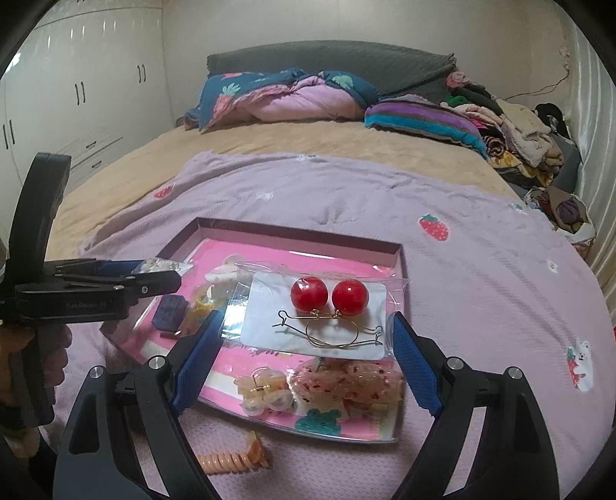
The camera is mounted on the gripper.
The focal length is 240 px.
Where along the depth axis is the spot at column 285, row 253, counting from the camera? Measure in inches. Around 12.7 inches.
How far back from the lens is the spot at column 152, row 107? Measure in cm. I'd say 182.1 centimetres.
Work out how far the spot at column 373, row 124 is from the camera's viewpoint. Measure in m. 0.946 metres from the camera.
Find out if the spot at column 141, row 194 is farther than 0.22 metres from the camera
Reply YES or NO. YES.
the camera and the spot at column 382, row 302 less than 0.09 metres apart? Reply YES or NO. NO.
